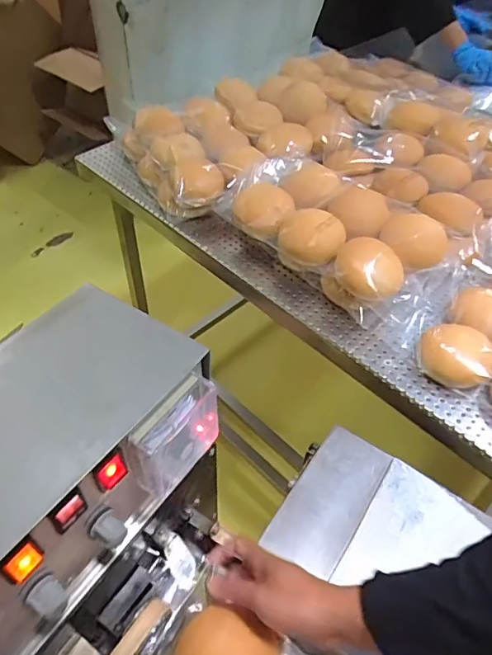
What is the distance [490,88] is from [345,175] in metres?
0.654

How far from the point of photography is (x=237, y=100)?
97.8cm

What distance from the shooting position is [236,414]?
136.2 centimetres

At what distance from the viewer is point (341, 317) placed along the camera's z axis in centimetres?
70.7

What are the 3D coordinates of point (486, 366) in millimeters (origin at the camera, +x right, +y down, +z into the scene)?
(306, 50, 620)

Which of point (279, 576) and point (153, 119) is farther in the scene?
point (153, 119)

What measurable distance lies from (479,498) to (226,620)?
2.822 feet

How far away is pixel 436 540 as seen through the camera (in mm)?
559

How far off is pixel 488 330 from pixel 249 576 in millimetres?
462

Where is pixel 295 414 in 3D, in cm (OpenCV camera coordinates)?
(14.2, 24.7, 138.2)

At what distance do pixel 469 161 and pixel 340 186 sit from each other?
250 mm

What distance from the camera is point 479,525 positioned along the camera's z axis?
0.559 m

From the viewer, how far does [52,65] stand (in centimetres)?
190.0

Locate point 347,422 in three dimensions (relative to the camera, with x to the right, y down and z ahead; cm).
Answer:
(26.0, 24.5, 125.2)

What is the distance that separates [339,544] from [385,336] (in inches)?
11.02

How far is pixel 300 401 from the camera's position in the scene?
1358 millimetres

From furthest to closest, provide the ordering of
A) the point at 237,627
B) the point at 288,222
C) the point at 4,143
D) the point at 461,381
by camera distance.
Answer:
the point at 4,143 → the point at 288,222 → the point at 461,381 → the point at 237,627

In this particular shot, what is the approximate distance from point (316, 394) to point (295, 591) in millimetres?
884

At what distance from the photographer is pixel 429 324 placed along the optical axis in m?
0.722

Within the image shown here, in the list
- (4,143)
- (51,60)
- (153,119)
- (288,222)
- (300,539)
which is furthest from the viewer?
(4,143)

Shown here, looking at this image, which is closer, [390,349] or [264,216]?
[390,349]

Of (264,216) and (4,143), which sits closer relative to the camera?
(264,216)

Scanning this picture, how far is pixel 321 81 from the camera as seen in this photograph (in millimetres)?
1029
